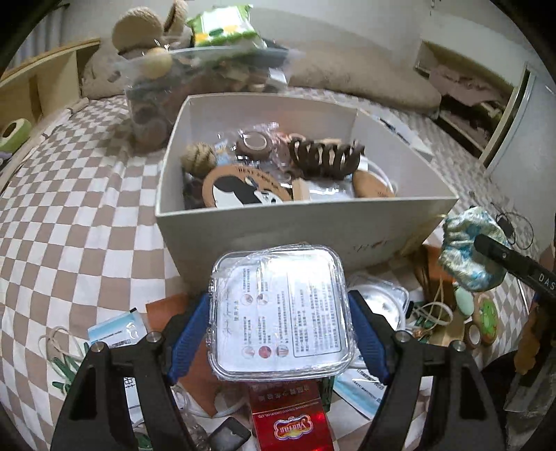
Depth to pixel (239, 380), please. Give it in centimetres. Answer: It's about 8.2 centimetres away.
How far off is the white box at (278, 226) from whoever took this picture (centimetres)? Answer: Its depth is about 13.5 centimetres.
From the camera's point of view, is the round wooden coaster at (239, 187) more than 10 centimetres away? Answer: Yep
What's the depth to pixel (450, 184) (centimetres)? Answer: Somewhere near 46.8 centimetres.
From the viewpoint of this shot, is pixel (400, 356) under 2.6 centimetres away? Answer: Nope
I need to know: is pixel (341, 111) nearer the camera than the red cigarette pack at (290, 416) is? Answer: Nope
